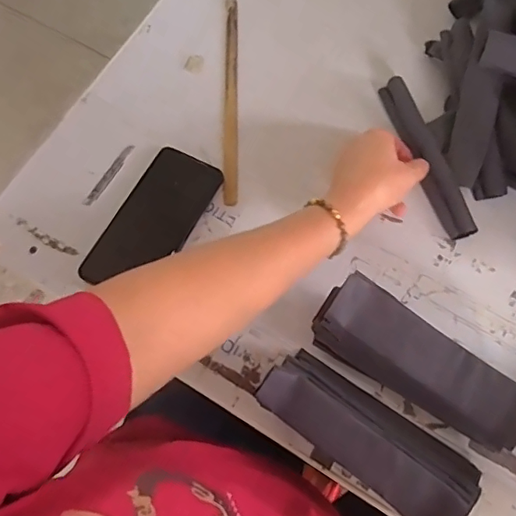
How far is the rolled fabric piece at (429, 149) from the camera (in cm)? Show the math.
Edge pixels: (389, 80), (464, 238)
Real span ~ 18.6 cm
Span in pixels = sqrt((464 - 389)**2 + (238 - 80)**2) = 175 px
Focal length ~ 510 px
Depth = focal length * real span / span in pixels = 510 * 18.6 / 175 = 54.2 cm
